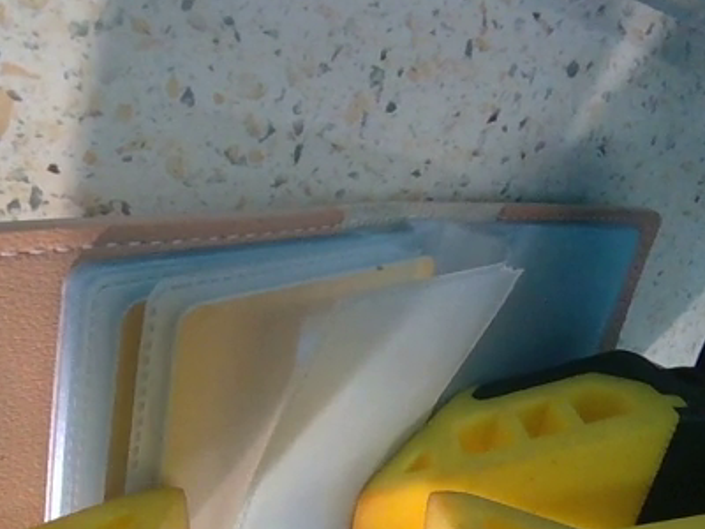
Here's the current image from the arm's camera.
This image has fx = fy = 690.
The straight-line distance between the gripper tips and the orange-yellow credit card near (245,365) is 0.9 inches.
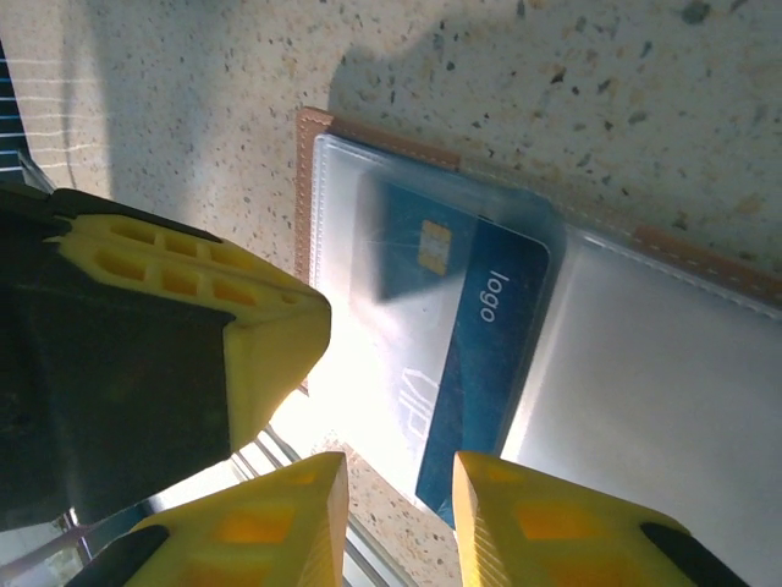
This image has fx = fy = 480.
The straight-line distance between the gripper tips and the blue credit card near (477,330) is 1.4 inches.
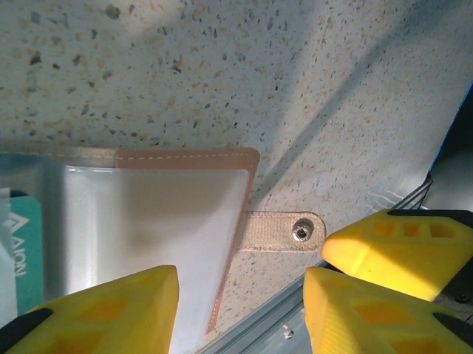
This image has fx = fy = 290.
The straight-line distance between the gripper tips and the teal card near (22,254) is 2.4 inches.
